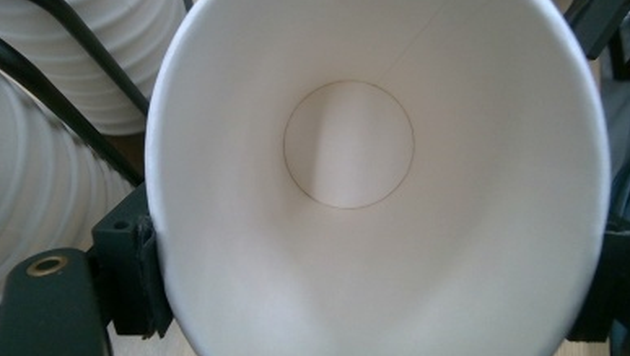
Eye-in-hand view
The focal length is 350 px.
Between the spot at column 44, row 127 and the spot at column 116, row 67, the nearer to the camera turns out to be the spot at column 44, row 127.
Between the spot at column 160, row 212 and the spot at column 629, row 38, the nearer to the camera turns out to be the spot at column 160, row 212.
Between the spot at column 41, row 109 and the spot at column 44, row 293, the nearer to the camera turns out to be the spot at column 44, row 293.
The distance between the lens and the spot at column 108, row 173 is 15.6 cm.
